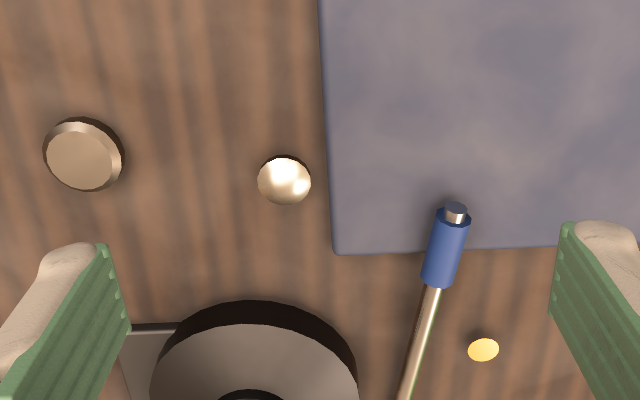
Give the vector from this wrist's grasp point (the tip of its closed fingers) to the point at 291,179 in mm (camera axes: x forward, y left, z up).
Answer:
(128, 16, 26)

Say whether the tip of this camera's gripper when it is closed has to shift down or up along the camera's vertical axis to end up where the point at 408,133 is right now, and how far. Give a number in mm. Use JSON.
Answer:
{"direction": "up", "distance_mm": 45}

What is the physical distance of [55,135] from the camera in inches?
9.93

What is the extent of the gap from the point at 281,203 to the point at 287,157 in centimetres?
2.2

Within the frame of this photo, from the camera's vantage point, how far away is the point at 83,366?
0.383 ft

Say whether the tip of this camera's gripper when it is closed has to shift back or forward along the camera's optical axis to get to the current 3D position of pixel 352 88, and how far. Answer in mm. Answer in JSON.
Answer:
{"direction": "forward", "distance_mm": 108}

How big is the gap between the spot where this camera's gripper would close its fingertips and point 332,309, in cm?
18.0

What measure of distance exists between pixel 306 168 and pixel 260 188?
0.074 ft

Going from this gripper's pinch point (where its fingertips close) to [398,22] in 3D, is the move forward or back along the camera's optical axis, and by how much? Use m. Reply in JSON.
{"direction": "forward", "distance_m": 0.095}

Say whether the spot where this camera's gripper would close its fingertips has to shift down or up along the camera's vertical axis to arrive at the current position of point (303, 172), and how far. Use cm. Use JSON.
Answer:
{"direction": "up", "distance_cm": 2.9}

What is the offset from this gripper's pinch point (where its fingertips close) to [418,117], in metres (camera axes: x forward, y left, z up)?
(0.114, -0.038, 0.051)

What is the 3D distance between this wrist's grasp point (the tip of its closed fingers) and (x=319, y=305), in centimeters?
17.9

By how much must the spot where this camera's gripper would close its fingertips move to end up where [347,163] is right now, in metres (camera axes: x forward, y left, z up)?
(0.125, -0.009, 0.033)

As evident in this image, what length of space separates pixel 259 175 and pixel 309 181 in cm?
2.2

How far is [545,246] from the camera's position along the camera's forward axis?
0.281 m

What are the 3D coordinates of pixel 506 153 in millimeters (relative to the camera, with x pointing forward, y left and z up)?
(257, -80, 20)

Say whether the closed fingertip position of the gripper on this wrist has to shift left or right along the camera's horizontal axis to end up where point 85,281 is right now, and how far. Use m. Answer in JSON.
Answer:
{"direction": "left", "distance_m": 0.050}

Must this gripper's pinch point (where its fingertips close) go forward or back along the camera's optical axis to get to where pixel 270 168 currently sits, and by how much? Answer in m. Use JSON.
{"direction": "forward", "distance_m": 0.128}

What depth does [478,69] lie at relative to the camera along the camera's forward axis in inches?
9.41

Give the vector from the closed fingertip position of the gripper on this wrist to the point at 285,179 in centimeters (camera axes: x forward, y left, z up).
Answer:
(12.8, 1.8, 2.6)
